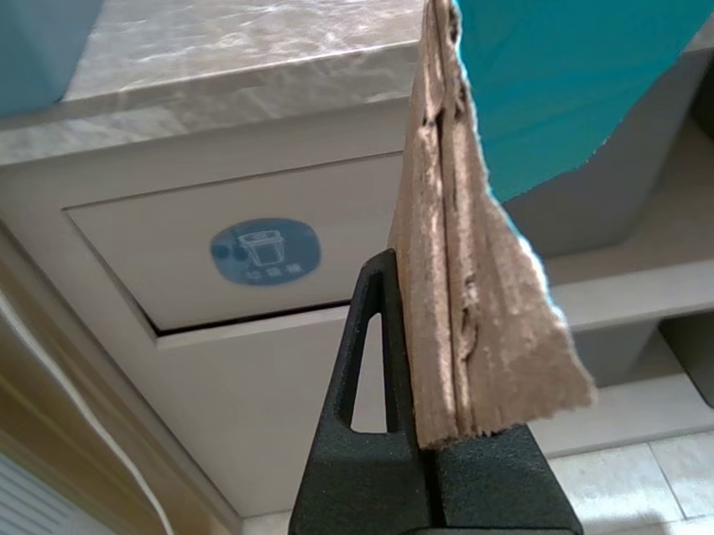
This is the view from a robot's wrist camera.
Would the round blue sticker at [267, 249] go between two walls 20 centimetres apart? Yes.
